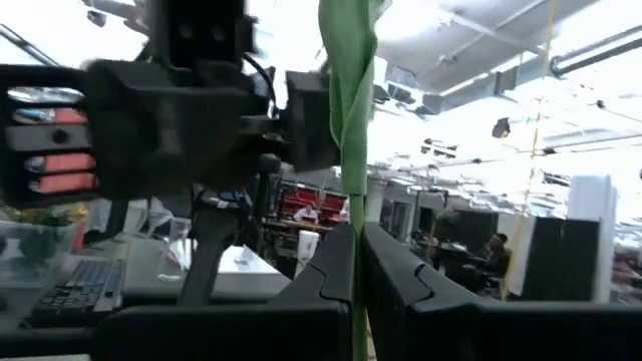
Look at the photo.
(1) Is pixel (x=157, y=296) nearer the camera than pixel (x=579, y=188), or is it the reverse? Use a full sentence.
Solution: Of pixel (x=157, y=296) and pixel (x=579, y=188), the lower depth value goes to pixel (x=157, y=296).
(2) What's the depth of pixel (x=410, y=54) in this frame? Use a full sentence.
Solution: The range from the camera to pixel (x=410, y=54) is 12.0 ft.
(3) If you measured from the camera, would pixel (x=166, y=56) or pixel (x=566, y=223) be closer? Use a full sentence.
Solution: Between pixel (x=166, y=56) and pixel (x=566, y=223), the one closer to the camera is pixel (x=166, y=56).
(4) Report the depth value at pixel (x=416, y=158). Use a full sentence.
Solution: The z-distance from the camera to pixel (x=416, y=158) is 17.8 ft.
